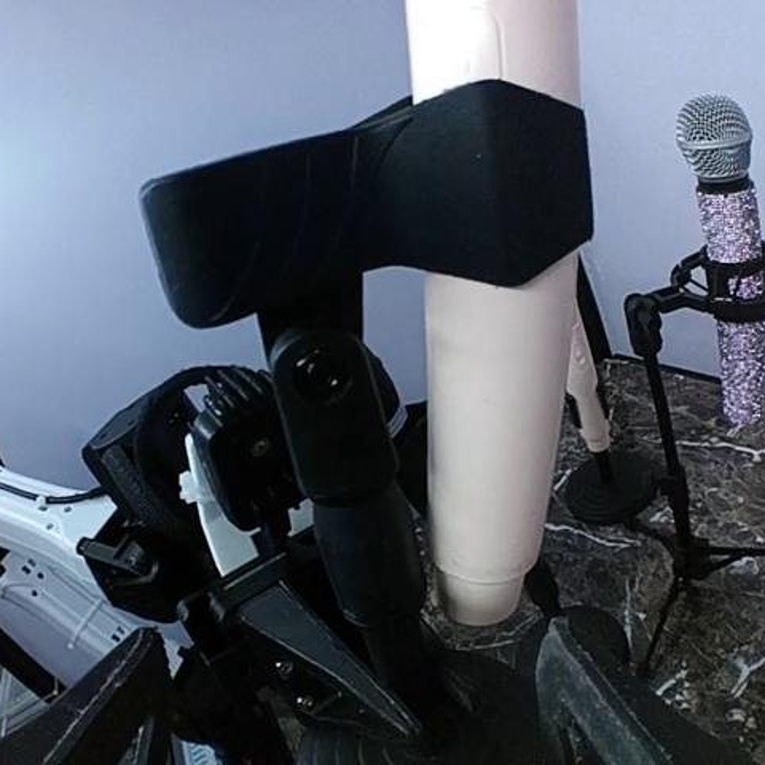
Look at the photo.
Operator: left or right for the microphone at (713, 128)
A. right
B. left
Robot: A
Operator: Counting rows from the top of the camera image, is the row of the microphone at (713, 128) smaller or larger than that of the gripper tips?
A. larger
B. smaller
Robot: B
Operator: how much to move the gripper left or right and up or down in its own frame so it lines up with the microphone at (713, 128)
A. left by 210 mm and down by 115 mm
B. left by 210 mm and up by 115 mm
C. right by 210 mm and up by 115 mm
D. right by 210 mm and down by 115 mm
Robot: C
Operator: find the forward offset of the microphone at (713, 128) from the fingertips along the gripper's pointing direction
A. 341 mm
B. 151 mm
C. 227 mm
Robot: C
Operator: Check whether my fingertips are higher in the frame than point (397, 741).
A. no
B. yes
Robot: B
